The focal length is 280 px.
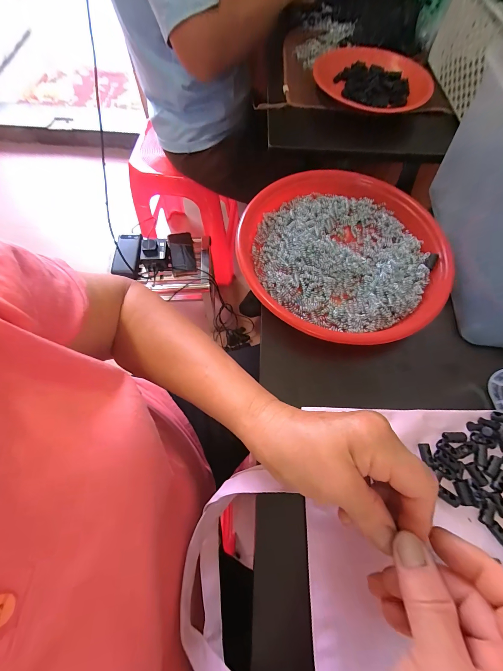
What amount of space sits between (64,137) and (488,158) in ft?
6.30

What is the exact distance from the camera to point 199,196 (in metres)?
0.90

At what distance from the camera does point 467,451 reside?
0.25m

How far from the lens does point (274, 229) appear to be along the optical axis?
13.45 inches

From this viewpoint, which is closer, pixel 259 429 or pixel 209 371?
pixel 259 429

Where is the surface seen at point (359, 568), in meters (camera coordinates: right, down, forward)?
(0.083, 0.178, 0.210)

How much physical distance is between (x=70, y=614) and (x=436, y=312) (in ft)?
1.18

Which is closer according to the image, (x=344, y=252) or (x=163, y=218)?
(x=344, y=252)

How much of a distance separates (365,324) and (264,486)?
188mm

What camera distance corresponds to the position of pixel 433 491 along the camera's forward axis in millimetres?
167

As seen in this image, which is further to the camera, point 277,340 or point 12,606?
point 277,340

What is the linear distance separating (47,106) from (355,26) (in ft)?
6.13

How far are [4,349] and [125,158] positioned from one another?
174.3cm

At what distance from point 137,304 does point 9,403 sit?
0.15m

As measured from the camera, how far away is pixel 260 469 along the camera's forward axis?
0.781ft

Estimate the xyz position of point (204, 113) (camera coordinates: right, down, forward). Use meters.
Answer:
(-0.115, -0.540, 0.671)

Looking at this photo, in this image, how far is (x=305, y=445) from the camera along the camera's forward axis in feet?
0.58

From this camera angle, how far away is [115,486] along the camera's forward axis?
0.18 m

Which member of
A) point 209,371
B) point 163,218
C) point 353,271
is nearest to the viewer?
point 209,371

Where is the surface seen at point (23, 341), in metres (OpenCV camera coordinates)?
(-0.133, 0.003, 0.161)

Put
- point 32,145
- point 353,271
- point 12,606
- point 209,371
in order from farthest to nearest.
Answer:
point 32,145 → point 353,271 → point 209,371 → point 12,606

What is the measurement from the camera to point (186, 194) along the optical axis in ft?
2.87

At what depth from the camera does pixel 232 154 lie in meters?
0.68
